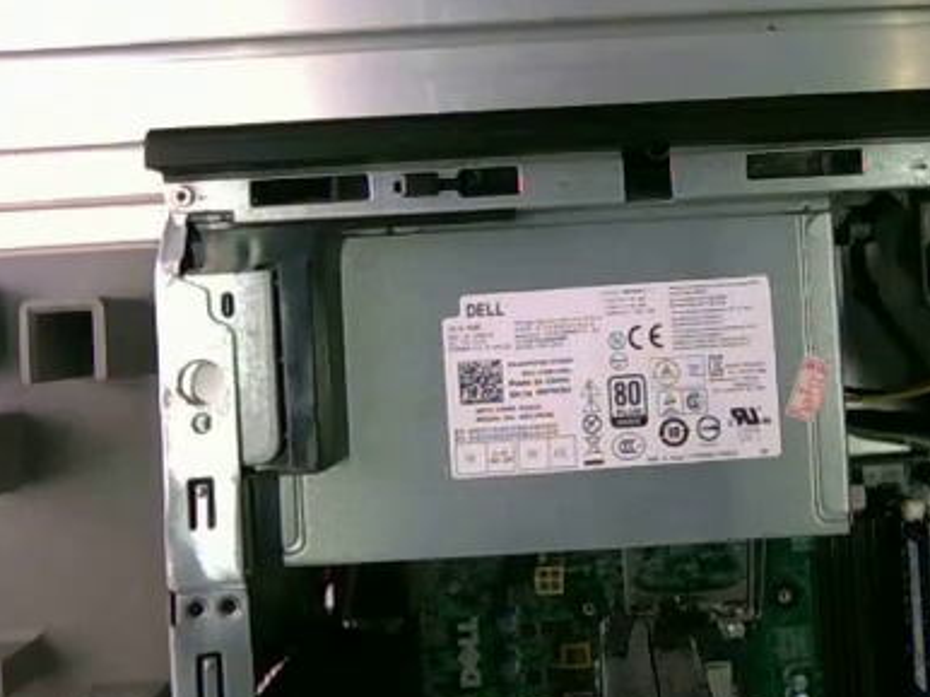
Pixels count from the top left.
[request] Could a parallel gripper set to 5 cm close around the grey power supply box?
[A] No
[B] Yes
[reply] [A]
